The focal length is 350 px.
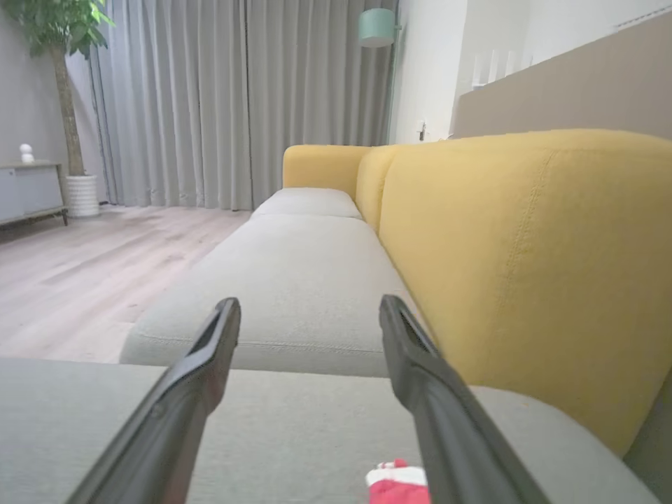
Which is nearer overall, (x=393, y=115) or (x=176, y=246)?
(x=176, y=246)

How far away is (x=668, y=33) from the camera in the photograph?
1.960ft

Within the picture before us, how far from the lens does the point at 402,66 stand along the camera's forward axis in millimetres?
2959

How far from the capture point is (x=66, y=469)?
238 millimetres

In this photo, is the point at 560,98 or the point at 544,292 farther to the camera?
the point at 560,98

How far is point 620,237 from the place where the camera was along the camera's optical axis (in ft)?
1.489

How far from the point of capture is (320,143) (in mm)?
3502

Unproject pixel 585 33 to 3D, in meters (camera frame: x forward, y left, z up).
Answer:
(1.206, -0.808, 0.707)

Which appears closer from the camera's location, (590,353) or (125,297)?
(590,353)

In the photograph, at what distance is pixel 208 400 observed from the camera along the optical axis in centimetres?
7.6

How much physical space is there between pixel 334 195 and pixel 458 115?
875 mm

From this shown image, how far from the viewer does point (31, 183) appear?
2207 millimetres

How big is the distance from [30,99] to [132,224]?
1.241m

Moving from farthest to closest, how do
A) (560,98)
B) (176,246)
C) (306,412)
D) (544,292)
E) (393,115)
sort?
(393,115), (176,246), (560,98), (544,292), (306,412)

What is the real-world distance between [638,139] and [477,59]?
129.9 centimetres

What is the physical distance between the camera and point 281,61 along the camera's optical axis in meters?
3.307

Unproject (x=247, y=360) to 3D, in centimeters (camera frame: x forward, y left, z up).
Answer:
(53.0, 14.1, -17.3)

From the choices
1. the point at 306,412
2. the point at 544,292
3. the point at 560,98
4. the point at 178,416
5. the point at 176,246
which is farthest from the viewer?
the point at 176,246

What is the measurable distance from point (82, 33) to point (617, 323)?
3543 millimetres

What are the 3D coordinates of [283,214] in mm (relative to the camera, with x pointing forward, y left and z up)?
(1485, 229, 160)

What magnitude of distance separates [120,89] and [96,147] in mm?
616

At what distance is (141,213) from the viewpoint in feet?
10.426

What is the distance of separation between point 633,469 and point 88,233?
2.962 m
